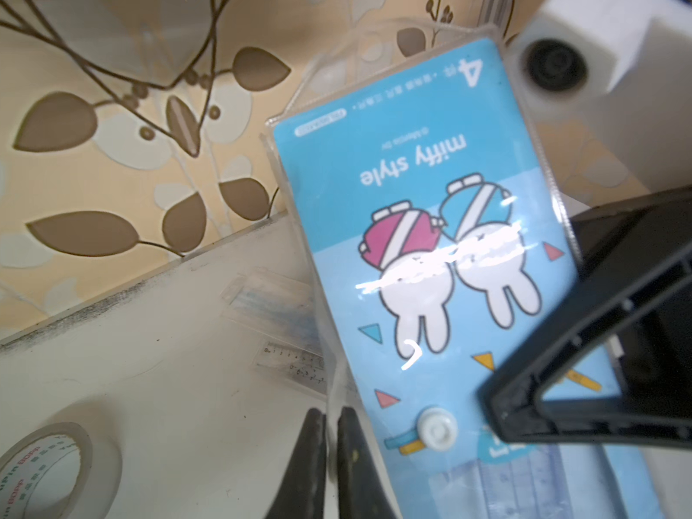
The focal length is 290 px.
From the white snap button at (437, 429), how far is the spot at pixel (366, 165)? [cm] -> 8.2cm
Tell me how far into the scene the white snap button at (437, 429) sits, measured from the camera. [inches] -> 3.7in
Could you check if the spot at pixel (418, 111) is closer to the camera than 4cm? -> no
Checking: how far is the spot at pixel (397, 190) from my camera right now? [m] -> 0.094m
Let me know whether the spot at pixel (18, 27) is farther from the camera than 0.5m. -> no
